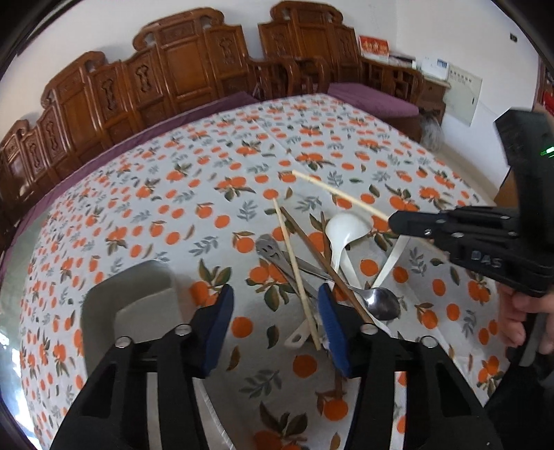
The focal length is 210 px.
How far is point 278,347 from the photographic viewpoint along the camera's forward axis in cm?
16.9

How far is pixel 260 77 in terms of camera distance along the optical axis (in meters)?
0.836

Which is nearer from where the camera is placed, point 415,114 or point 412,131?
point 415,114

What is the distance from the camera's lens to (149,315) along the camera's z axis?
188 mm

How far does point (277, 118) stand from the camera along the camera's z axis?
0.460 metres

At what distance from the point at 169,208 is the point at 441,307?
1.245 feet

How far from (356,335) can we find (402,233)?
124 mm

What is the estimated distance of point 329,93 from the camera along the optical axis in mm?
824

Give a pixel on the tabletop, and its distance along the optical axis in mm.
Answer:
[194,215], 277 mm

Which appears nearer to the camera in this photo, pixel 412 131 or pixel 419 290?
pixel 419 290

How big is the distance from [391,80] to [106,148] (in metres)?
1.745

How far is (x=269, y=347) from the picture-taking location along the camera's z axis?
170 millimetres

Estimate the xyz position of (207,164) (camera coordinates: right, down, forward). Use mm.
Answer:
(-124, -128, 354)

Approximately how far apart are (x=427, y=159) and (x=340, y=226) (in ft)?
0.995

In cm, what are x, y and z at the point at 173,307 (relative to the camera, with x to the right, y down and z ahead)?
(-10.7, 7.5, 19.4)

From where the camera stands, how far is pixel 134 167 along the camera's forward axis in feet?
1.312

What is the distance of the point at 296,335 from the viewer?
0.574ft

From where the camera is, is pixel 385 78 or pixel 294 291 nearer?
pixel 294 291
